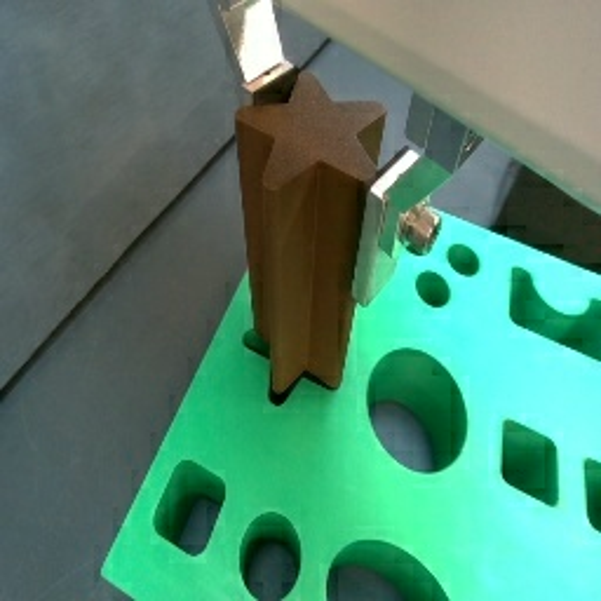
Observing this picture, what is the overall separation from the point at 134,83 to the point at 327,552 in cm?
29.6

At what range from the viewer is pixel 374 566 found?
18.8cm

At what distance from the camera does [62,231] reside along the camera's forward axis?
0.853 ft

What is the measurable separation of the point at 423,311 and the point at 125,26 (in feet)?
0.923

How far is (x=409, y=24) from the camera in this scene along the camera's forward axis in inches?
2.79

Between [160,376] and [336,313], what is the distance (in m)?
0.153

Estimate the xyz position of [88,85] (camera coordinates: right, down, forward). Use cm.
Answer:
(-15.4, -12.2, 27.3)

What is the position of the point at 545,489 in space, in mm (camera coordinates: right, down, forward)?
(129, 72, 186)

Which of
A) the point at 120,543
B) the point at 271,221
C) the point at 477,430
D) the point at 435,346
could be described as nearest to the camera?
the point at 271,221

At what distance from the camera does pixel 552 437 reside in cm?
18.8

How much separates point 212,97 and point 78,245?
0.167m

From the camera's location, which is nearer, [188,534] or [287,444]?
[287,444]

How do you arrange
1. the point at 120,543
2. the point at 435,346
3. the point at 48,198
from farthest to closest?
the point at 48,198, the point at 435,346, the point at 120,543

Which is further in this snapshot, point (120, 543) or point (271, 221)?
point (120, 543)

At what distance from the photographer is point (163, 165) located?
31.8 cm

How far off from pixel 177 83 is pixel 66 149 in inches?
4.28

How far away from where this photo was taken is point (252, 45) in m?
0.128

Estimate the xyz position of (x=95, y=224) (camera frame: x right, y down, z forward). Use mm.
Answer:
(-150, -45, 277)

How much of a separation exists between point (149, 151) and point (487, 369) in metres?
0.281

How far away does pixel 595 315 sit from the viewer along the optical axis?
0.237m

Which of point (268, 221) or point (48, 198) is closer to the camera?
point (268, 221)

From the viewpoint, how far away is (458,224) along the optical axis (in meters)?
0.257

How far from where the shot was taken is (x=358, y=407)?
0.191 meters
